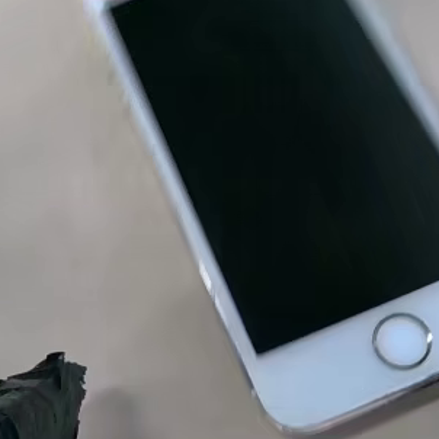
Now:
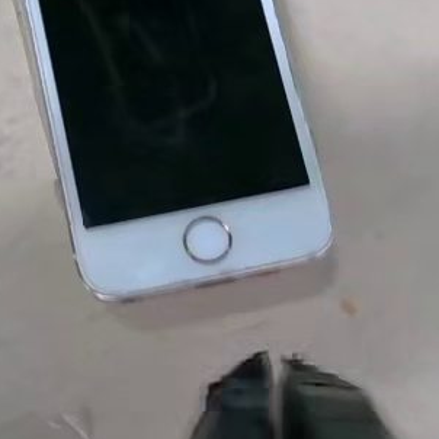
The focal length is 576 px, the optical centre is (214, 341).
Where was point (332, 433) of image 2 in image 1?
on the gripper
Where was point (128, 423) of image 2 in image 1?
out of view
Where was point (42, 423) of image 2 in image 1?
out of view
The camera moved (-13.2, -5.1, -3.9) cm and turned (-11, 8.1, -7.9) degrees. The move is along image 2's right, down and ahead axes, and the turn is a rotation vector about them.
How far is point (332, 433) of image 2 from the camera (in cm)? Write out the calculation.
In image 1: it moves with the camera, so can't triangulate
Estimated depth ≈ 7.1 cm
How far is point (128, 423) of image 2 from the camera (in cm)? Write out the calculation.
In image 1: out of view, so can't triangulate
Estimated depth ≈ 12.8 cm
